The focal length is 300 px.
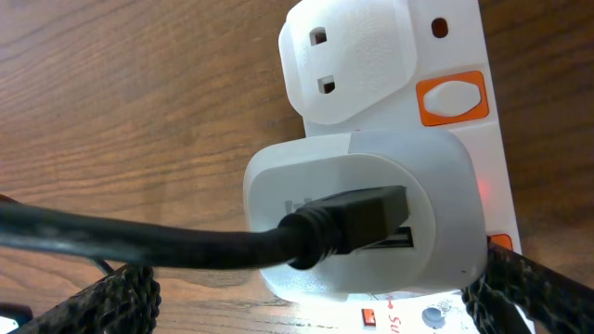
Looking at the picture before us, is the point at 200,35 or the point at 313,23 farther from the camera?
the point at 200,35

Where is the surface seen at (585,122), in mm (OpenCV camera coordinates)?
(98, -14, 100)

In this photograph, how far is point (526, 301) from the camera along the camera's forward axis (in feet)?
0.213

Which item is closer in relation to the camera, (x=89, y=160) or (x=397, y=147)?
(x=397, y=147)

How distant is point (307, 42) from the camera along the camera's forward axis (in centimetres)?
10.9

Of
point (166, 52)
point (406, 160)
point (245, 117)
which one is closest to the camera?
point (406, 160)

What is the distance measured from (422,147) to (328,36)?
2.20 inches

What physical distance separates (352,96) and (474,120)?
39 millimetres

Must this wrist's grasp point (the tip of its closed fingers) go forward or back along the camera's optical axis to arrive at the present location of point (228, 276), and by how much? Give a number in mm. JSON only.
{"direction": "forward", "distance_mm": 76}

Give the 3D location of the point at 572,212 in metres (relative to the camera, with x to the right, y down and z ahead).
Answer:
(0.096, 0.016, 0.103)

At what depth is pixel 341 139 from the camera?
0.267 feet

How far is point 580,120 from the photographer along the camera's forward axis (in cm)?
10.1

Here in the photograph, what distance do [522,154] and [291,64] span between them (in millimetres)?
90

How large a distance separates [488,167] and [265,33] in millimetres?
115

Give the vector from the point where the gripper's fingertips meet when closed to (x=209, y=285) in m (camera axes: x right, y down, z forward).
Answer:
(-0.050, 0.036, 0.082)

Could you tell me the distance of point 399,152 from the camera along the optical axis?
2.86 inches

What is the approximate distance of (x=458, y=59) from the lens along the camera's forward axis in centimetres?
9.4

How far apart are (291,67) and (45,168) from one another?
24.3 centimetres

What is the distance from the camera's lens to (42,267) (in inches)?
10.02

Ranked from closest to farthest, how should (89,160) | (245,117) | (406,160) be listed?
(406,160) → (245,117) → (89,160)

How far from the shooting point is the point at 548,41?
0.103m

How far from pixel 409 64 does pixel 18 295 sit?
0.373m

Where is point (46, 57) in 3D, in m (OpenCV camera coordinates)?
(-0.192, -0.084, 0.232)

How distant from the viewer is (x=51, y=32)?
227 millimetres

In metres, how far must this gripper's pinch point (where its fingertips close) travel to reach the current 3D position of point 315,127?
0.052

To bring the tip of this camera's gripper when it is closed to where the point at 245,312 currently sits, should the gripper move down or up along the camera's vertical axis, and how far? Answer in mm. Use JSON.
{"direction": "down", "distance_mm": 47}

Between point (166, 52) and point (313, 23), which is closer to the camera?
point (313, 23)
